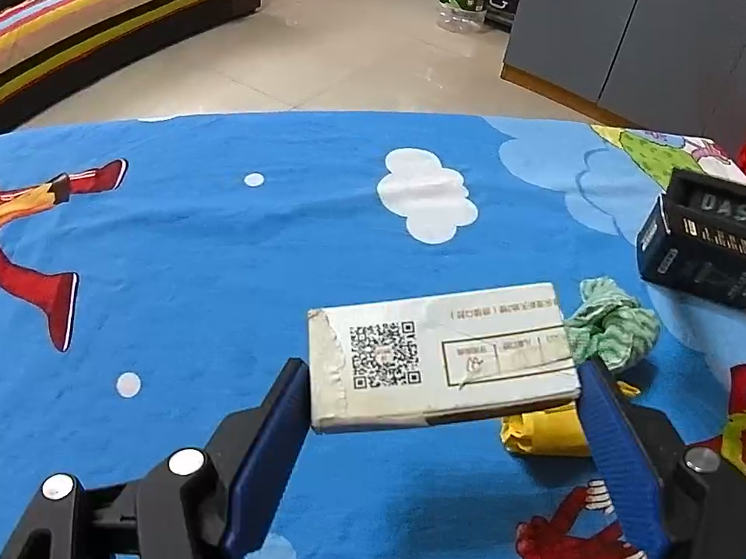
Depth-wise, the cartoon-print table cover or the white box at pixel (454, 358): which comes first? the white box
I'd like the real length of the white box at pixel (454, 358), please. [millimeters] ~64mm
